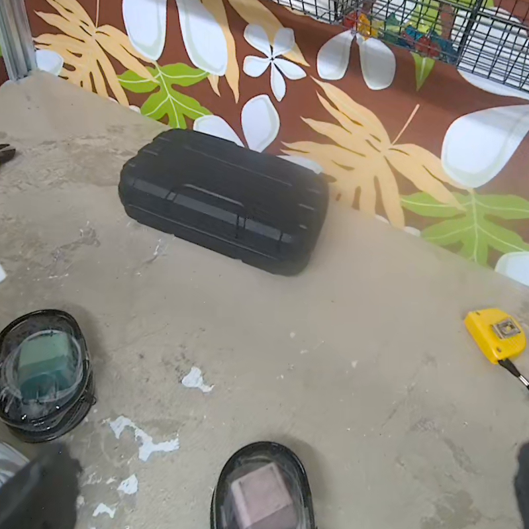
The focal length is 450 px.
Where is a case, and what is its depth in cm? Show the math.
Position in the image: (214, 192)
Opposite edges: (129, 159), (319, 231)
Apparent span = √((319 - 129)² + (231 - 159)²) = 203 px
Real span ≈ 24.6 cm
Distance = focal length × real span / apparent span = 450 × 24.6 / 203 = 54.5 cm
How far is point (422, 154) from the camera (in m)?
0.584
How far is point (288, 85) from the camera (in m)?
0.618
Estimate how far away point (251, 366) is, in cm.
45.2
